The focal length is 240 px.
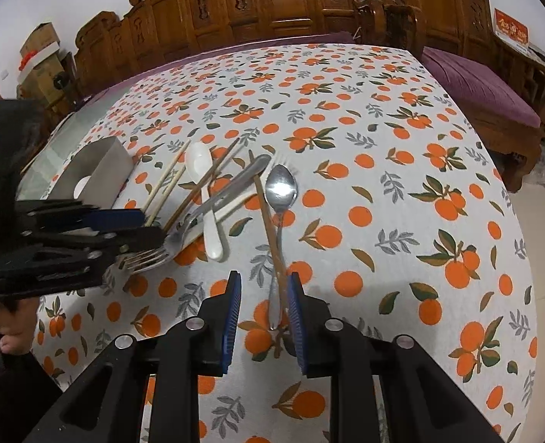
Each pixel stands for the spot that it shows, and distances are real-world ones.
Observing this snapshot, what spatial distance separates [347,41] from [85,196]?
1080 mm

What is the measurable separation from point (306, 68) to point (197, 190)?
343mm

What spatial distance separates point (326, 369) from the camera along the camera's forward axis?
0.066 m

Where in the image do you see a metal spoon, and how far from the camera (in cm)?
[280, 189], 20.7 cm

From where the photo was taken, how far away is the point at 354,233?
18.7 centimetres

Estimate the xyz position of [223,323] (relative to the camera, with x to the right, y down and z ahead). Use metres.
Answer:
(-0.018, 0.038, 0.080)

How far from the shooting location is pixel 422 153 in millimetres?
222

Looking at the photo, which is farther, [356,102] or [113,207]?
[356,102]

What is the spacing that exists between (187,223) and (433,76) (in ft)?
2.659

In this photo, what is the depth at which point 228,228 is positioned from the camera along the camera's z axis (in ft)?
0.692

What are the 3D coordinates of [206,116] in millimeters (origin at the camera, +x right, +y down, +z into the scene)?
(-103, -165, 336)

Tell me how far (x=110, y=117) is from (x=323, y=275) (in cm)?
64.9

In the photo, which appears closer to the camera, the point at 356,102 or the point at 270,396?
the point at 270,396

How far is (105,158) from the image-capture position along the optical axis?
243mm

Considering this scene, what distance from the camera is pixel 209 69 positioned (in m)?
0.488

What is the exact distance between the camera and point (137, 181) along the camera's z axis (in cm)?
28.1

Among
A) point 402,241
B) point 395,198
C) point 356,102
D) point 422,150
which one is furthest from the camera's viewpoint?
point 356,102

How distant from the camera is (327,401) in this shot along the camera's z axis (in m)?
0.121
